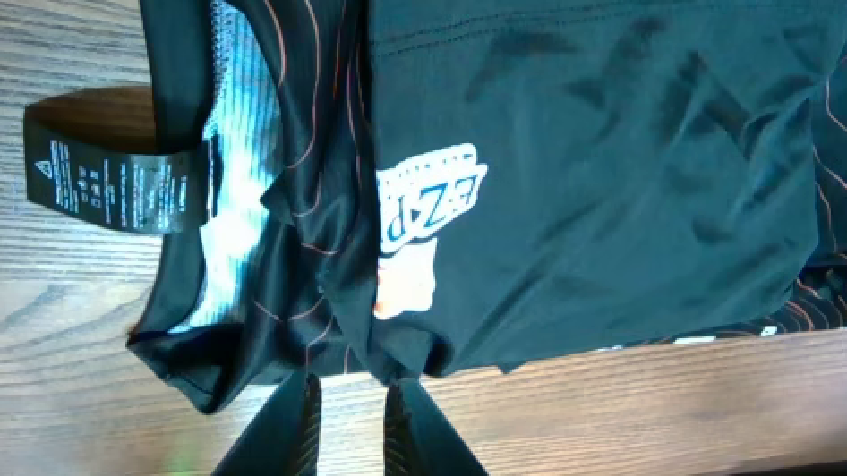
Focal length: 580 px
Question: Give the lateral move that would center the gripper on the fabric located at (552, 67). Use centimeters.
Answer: right: 5.9

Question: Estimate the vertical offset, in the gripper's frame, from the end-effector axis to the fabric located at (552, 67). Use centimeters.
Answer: up: 3.0

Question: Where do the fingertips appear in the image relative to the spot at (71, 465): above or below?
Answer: Above

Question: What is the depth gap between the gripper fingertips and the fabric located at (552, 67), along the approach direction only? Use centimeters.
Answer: 10.2

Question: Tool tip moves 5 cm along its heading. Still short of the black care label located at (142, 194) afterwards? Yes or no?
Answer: Yes

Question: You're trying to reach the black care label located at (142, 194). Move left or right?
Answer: left

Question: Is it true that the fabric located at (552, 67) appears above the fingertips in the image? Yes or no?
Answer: Yes

